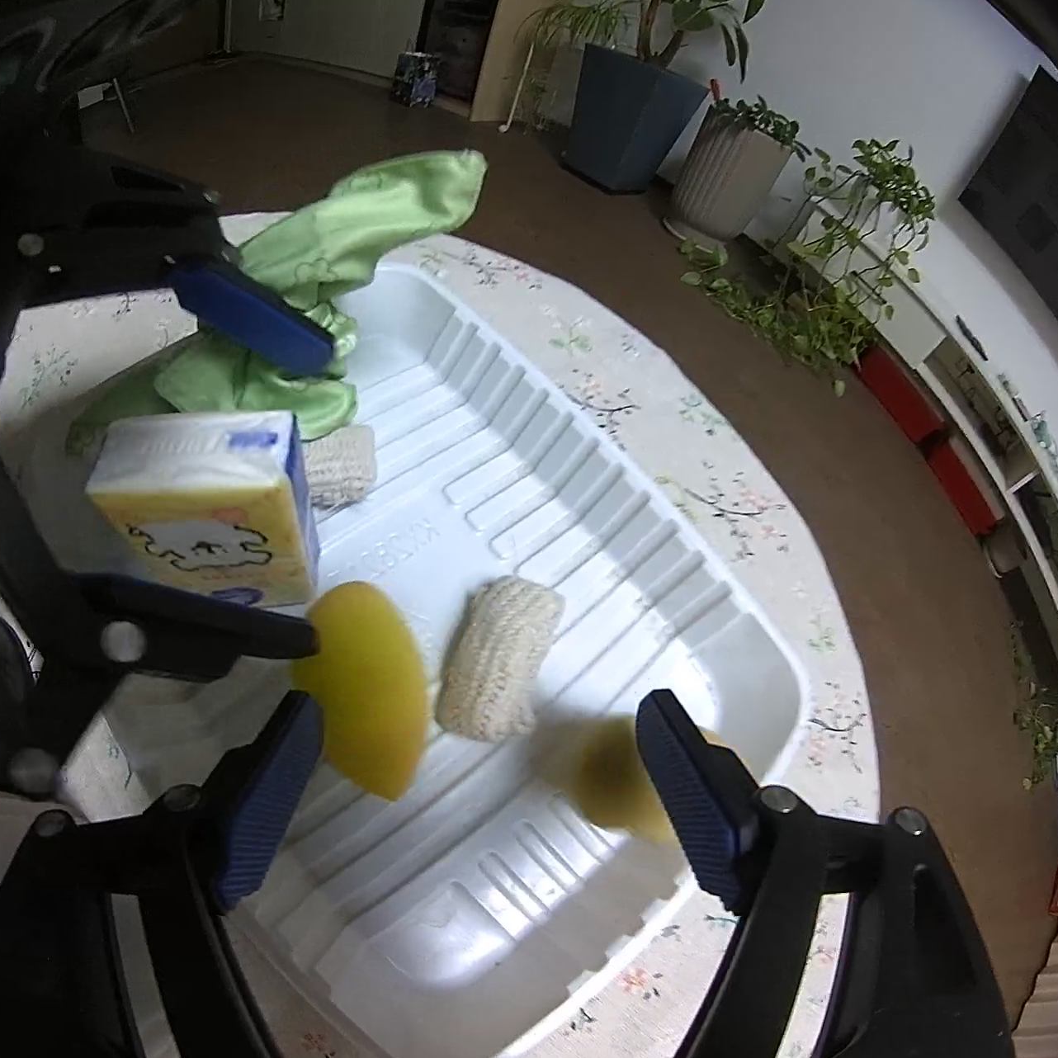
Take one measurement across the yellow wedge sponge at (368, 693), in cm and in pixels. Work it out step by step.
Real size ≈ 5.9 cm
Edges: (324, 594), (410, 785)
Size in pixels = √((410 − 324)² + (785 − 594)²) = 209 px
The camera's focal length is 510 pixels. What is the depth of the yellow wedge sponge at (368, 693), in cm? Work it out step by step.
Depth = focal length × real size / size in pixels = 510 × 5.9 / 209 = 14.4 cm
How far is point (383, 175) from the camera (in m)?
0.122
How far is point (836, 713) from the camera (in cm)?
18.9
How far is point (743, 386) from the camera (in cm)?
101.3
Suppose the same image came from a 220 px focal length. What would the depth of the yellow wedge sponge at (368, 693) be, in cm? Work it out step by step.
Depth = focal length × real size / size in pixels = 220 × 5.9 / 209 = 6.2 cm
